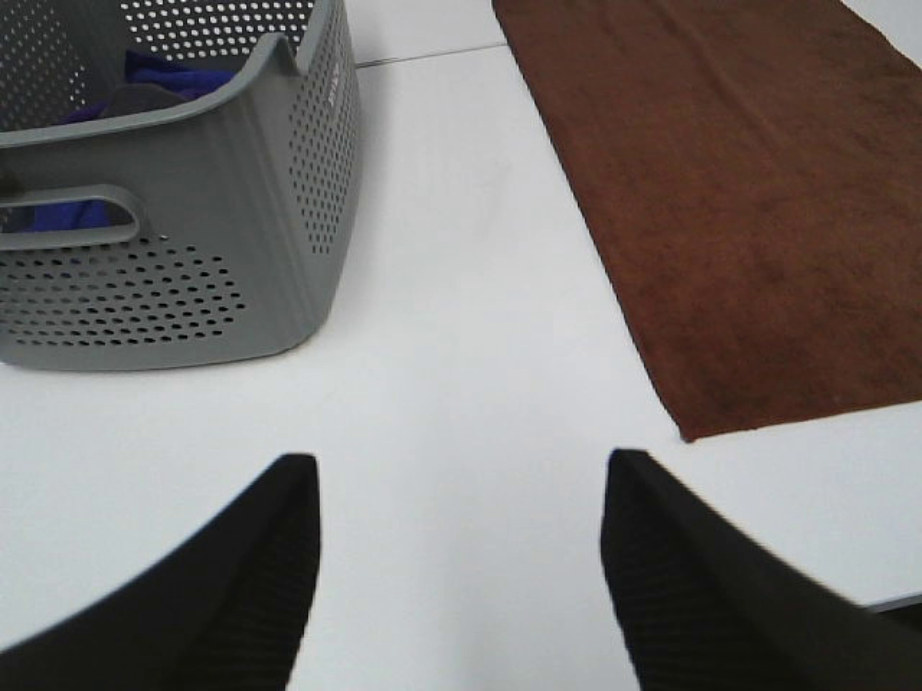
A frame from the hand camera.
Question: Do I correct left or right to get aligned with the basket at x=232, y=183?
Answer: I'm going with left.

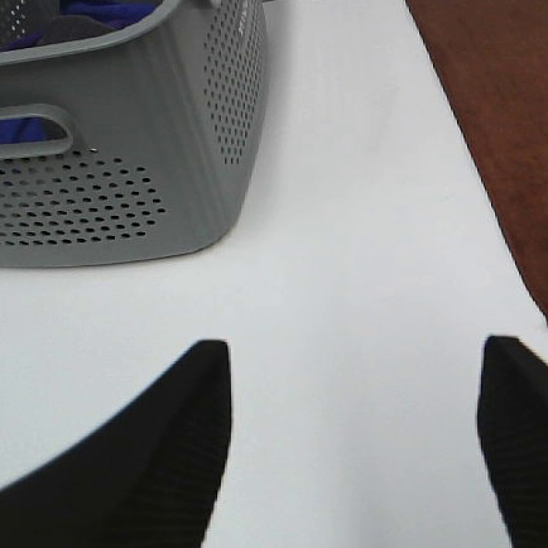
Question: Do I correct left or right to get aligned with the basket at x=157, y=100?
Answer: I'm going with left.

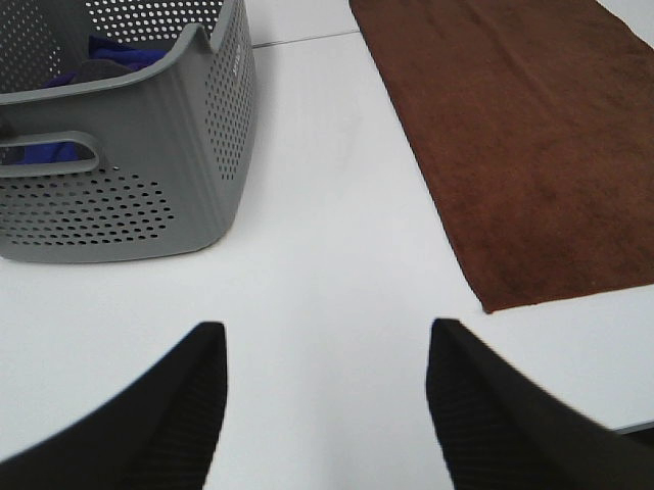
Question: Do I correct left or right to get aligned with the basket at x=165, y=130?
Answer: I'm going with left.

